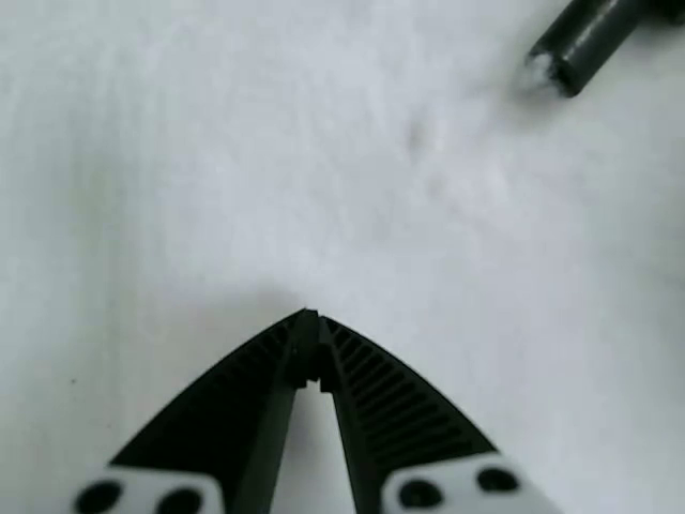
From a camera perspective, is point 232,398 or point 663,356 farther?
point 663,356

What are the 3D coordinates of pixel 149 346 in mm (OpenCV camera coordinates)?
(-59, 28, 148)

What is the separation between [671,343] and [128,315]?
0.503ft

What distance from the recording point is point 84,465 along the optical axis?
14.7 centimetres

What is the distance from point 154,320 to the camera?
0.489 feet

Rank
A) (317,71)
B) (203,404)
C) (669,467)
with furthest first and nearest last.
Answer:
(317,71), (669,467), (203,404)

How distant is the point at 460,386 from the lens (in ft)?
0.433

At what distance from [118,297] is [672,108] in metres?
0.169

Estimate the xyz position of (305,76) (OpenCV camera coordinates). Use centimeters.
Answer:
(-1.1, -5.5, 15.0)

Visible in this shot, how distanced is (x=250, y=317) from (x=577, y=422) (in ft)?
0.306

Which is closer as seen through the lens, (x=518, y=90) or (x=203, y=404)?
(x=203, y=404)

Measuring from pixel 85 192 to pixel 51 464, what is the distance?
86 mm

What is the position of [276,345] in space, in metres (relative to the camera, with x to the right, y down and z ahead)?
(-0.016, 0.021, 0.116)

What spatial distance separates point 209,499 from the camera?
0.072 m

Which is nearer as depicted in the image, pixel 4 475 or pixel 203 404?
pixel 203 404

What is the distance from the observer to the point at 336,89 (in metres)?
0.147

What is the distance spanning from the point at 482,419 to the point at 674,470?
0.048 meters

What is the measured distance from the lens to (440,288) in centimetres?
13.5

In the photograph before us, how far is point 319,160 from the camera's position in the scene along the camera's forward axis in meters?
0.146

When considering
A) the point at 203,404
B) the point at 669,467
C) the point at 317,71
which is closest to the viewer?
the point at 203,404

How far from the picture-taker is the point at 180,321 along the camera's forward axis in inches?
5.80

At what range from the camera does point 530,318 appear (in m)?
0.131
